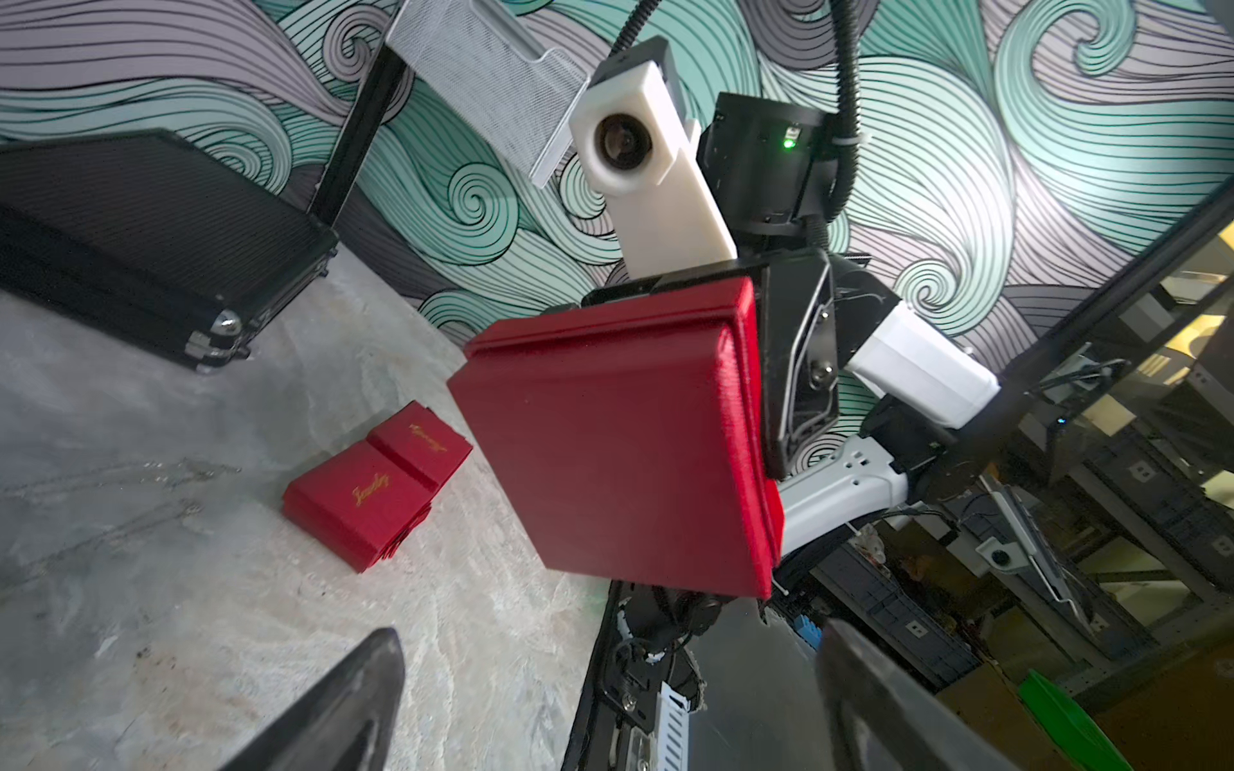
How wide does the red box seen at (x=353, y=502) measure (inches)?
3.5 in
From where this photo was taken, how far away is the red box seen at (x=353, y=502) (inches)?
13.9 in
